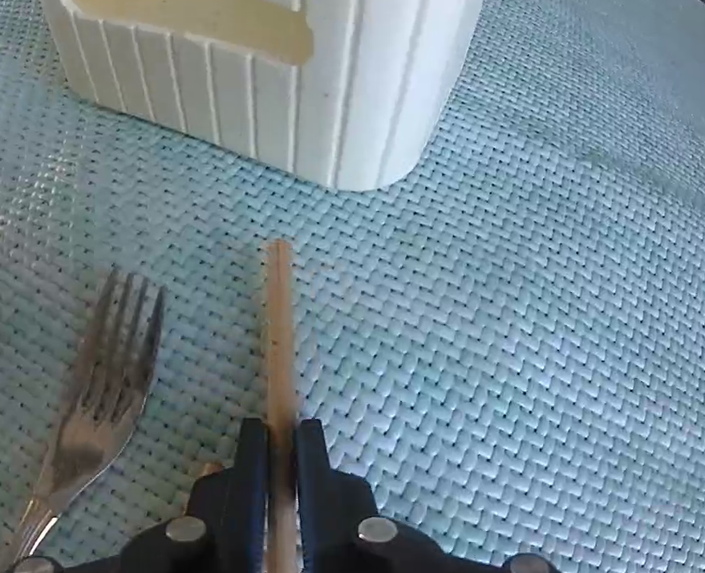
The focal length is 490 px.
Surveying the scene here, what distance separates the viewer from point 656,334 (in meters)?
0.16

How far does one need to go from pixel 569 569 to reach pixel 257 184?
0.525ft

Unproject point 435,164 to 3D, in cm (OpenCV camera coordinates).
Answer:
(3.2, -4.5, 18.1)

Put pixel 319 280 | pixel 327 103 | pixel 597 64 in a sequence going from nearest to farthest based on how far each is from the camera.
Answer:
pixel 327 103 < pixel 319 280 < pixel 597 64

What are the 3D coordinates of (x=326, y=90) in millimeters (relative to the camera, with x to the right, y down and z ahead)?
(-6, -52, 124)

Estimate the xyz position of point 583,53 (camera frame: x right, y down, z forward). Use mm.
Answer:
(142, -137, 247)

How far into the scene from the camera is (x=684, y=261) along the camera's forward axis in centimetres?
18.1

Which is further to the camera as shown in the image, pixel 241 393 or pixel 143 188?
pixel 143 188

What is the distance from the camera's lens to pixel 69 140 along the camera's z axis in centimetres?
16.6

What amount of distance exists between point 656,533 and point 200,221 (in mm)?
186

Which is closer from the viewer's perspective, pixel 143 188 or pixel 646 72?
pixel 143 188

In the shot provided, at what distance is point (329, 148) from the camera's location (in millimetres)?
143

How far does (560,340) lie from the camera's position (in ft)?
0.50

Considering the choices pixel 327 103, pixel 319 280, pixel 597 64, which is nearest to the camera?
pixel 327 103

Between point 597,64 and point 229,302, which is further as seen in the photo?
point 597,64

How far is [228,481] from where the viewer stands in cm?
8.9

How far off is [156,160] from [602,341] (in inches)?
6.73

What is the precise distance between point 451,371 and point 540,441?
36 millimetres

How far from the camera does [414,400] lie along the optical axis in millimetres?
137

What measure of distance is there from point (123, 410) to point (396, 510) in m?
0.08

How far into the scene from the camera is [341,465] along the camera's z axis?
126 mm

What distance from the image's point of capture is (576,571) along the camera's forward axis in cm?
11.8

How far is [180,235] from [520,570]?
0.440 feet
